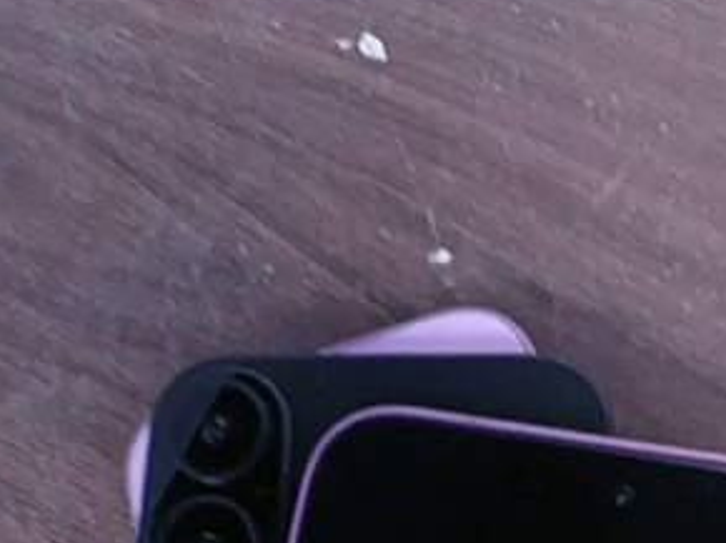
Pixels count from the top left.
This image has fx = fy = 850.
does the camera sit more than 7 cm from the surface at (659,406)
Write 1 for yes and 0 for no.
1
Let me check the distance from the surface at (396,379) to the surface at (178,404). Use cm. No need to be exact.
Roughly 3 cm.
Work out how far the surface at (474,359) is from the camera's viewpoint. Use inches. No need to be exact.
Roughly 5 in.
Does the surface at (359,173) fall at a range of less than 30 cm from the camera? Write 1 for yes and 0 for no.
1
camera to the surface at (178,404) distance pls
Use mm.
Roughly 130 mm.
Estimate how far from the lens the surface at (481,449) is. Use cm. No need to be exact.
Roughly 11 cm.
